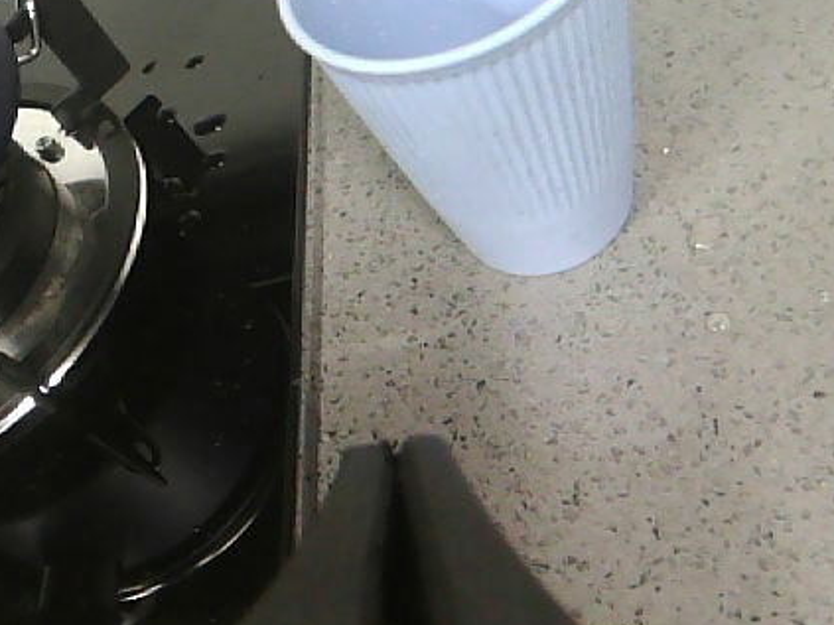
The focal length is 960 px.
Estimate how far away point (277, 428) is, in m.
0.286
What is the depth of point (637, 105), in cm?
31.5
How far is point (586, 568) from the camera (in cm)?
23.7
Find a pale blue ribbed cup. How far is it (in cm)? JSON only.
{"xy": [489, 56], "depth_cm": 20.4}
